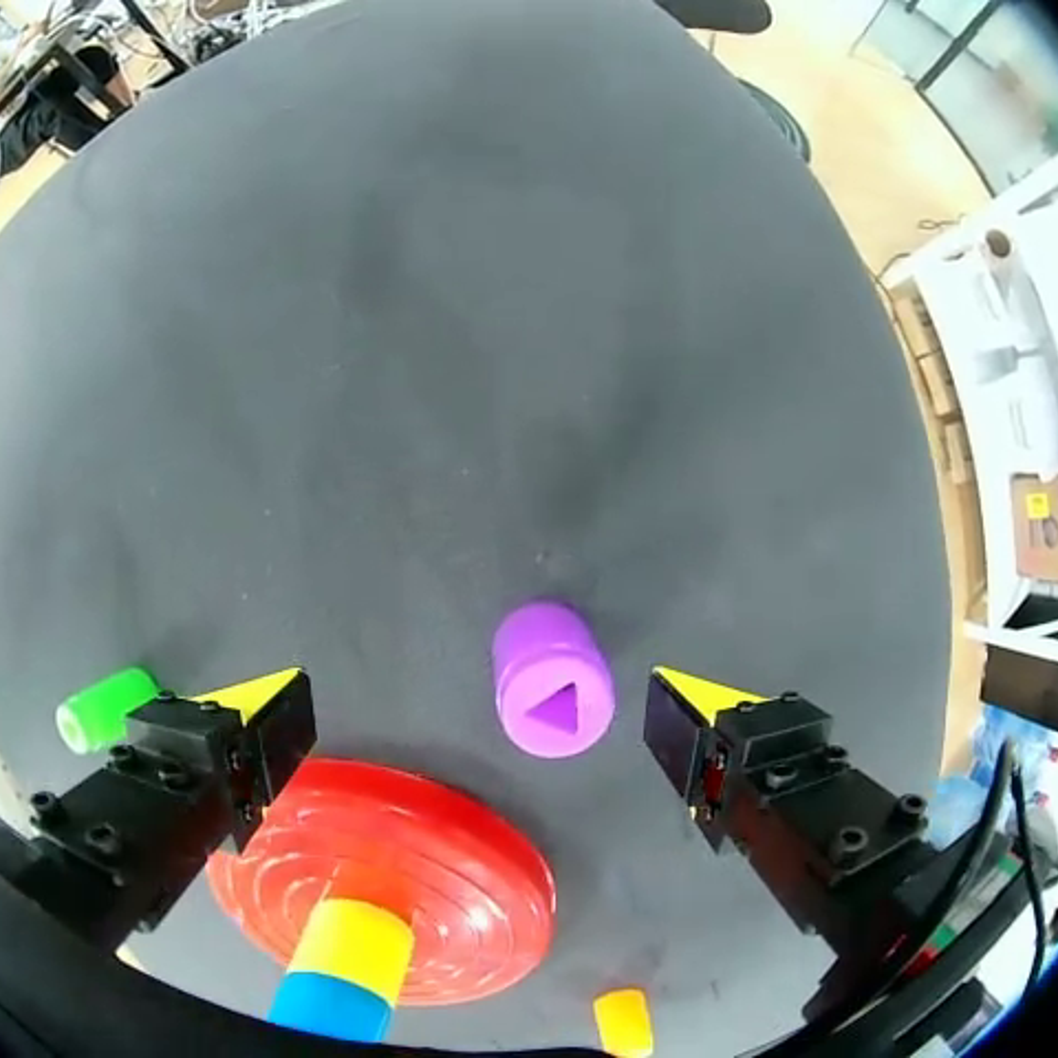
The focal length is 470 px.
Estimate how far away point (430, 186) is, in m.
0.158
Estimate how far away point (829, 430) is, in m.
0.152
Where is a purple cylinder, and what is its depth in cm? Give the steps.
Pixel: (554, 684)
Edges: (497, 684), (609, 674)
Apparent size = sqrt((609 - 497)^2 + (684 - 674)^2) = 112 px
Physical size ≈ 2.8 cm
Depth = focal length * physical size / apparent size = 470 * 2.8 / 112 = 11.8 cm
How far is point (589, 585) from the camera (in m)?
0.157
